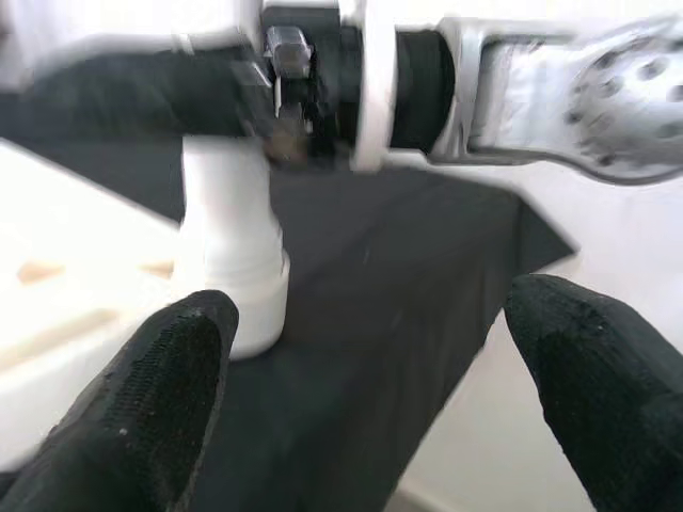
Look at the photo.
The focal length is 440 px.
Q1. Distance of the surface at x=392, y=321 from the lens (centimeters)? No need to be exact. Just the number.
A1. 27

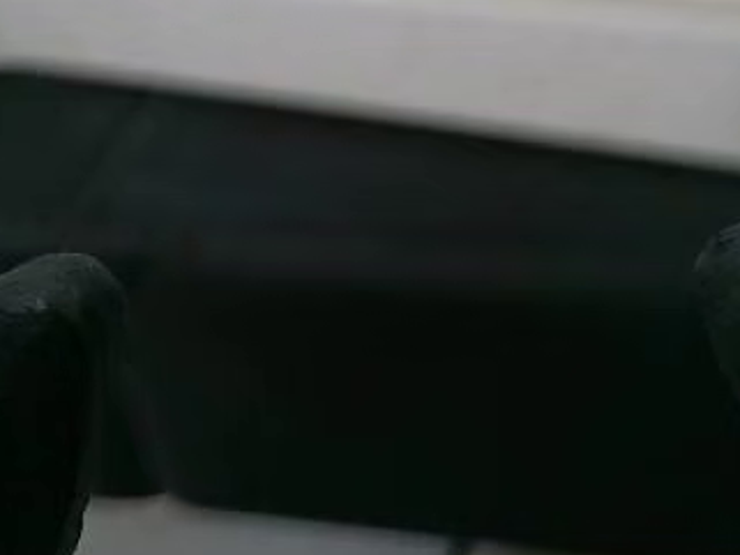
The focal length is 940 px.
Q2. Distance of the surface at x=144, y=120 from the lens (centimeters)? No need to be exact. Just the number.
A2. 26

